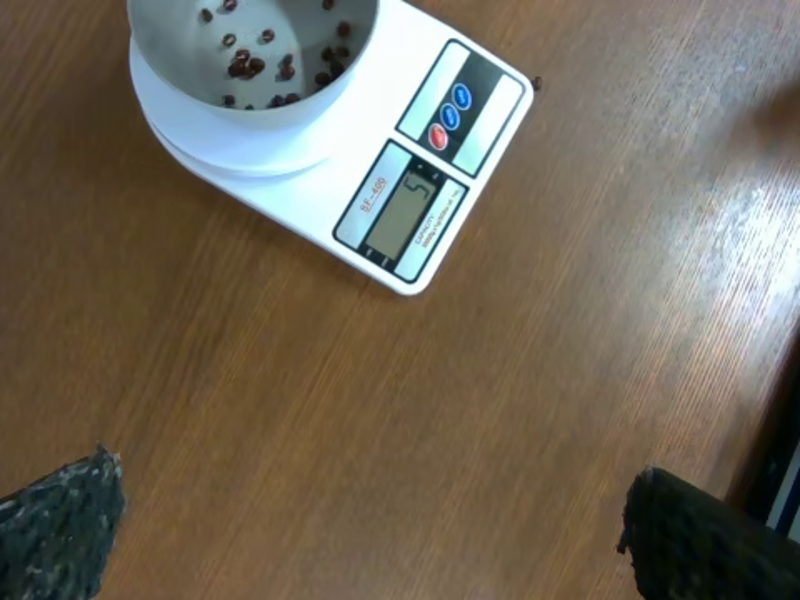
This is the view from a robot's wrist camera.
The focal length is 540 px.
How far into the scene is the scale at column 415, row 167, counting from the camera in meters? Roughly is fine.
0.32 m
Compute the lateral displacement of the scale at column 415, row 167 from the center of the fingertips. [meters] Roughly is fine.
right by 0.02 m
